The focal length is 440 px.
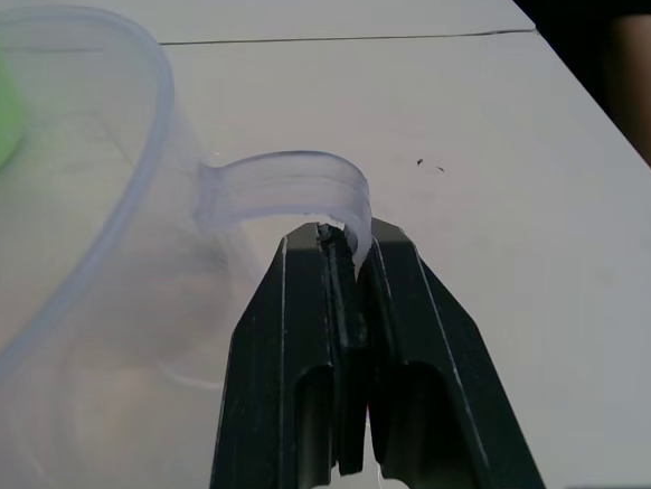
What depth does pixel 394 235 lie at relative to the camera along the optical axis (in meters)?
0.076

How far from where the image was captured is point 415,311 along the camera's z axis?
0.210ft

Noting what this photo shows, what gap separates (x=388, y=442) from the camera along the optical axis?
0.066 meters

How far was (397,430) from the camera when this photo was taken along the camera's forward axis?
0.064 meters

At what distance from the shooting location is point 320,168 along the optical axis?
8.2 centimetres

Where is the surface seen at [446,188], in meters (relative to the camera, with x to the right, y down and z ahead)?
(0.056, -0.026, 0.204)

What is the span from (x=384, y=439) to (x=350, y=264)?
0.027 meters

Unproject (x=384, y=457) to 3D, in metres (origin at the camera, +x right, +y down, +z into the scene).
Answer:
(0.009, 0.033, 0.067)

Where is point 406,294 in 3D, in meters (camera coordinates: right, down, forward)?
(0.012, 0.008, 0.066)

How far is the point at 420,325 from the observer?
0.063 m

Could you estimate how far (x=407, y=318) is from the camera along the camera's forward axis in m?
0.063

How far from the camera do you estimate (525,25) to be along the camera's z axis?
302mm

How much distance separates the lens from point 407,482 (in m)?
0.067
